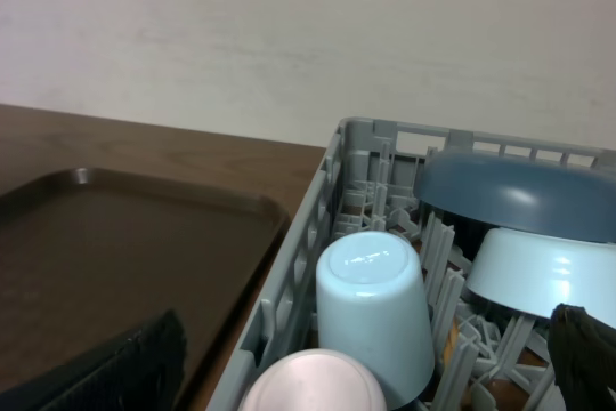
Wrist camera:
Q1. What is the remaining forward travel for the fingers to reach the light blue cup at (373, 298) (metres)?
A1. Approximately 0.070 m

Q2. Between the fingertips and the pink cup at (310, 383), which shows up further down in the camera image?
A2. The pink cup at (310, 383)

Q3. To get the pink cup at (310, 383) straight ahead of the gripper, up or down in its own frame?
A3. Down

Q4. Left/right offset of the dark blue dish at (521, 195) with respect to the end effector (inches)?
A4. Right: 4.8 in

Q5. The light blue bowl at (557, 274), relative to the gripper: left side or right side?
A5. Right

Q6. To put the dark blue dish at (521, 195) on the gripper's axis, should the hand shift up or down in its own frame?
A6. Down

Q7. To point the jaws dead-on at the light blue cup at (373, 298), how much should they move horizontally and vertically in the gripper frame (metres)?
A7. Right: 0.007 m, then down: 0.043 m

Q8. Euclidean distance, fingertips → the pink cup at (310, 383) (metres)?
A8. Approximately 0.061 m

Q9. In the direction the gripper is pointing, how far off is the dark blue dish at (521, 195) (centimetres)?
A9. Approximately 18.4 cm

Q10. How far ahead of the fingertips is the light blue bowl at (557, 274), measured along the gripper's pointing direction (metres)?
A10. Approximately 0.119 m

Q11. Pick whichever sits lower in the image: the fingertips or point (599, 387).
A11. Point (599, 387)

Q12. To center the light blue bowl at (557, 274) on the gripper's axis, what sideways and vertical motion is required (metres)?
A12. Right: 0.123 m, then down: 0.064 m

